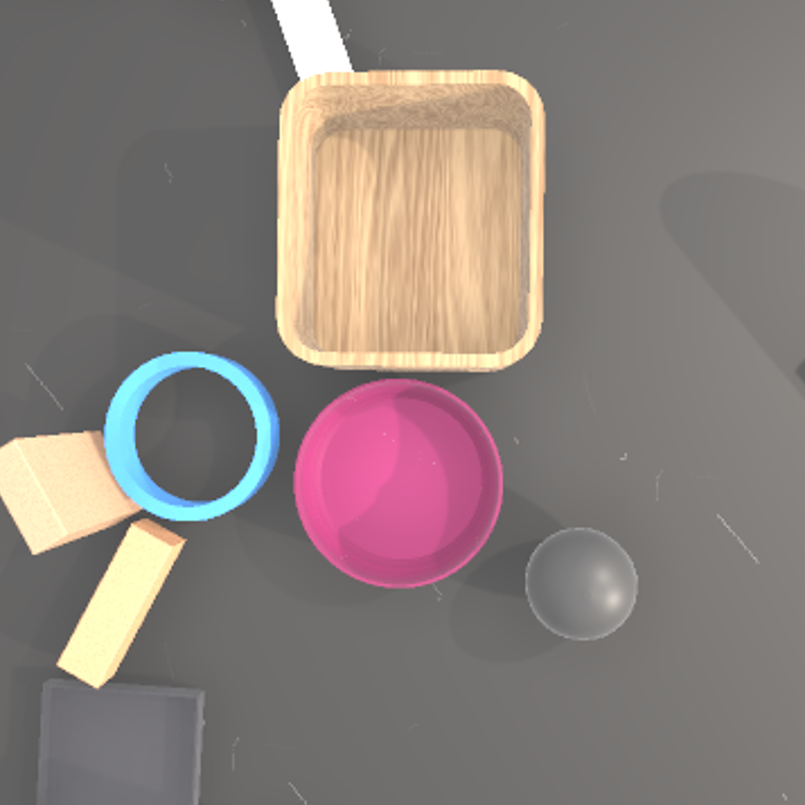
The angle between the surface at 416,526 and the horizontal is 0°.
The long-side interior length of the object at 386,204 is 13 cm.
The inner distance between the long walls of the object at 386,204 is 11 cm.
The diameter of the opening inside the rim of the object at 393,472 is 11 cm.
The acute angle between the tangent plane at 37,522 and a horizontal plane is 0°.
